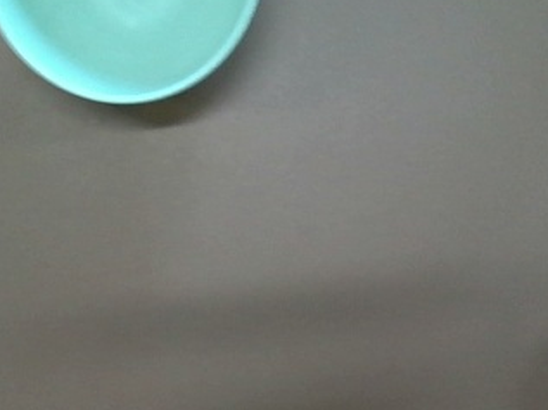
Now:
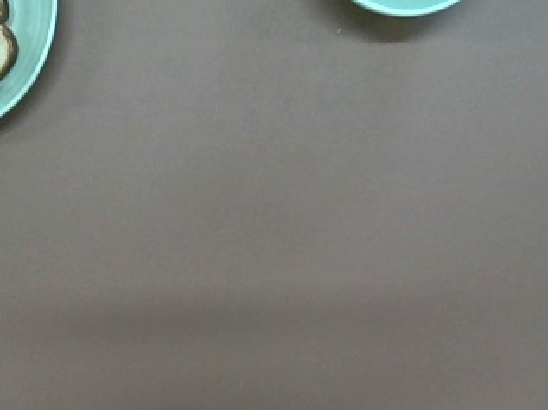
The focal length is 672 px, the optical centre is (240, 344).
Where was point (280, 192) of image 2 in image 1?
[60, 323]
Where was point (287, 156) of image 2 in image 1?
[61, 279]
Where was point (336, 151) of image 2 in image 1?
[119, 266]
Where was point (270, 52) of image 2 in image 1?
[17, 156]
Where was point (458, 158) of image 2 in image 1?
[276, 257]
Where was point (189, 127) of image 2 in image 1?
out of view
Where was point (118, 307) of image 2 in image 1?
out of view
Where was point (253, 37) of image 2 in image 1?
out of view
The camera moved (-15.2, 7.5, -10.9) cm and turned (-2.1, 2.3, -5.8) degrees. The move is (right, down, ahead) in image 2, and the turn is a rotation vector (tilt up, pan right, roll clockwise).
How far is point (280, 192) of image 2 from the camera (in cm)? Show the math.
Match in image 1: (60, 323)
Lens distortion: small
Corrected for the turn = (60, 323) rotated by (2.1, -2.3, 5.8) degrees = (35, 278)
Shift in x = 35 - 280 = -245 px
Pixels from centre = 35 - 240 = -205 px
Depth = (focal length × move right - pixels from centre × move ahead) / shift = (672 × (-15.2) - (-205) × (-10.9)) / (-245) = (-10214.4 - 2234.5) / (-245) = -12448.9 / (-245) = 50.8 cm
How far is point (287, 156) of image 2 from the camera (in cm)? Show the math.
Match in image 1: (61, 279)
Lens distortion: small
Corrected for the turn = (61, 279) rotated by (2.1, -2.3, 5.8) degrees = (40, 234)
Shift in x = 40 - 287 = -247 px
Pixels from centre = 40 - 240 = -200 px
Depth = (focal length × move right - pixels from centre × move ahead) / shift = (672 × (-15.2) - (-200) × (-10.9)) / (-247) = (-10214.4 - 2180) / (-247) = -12394.4 / (-247) = 50.2 cm
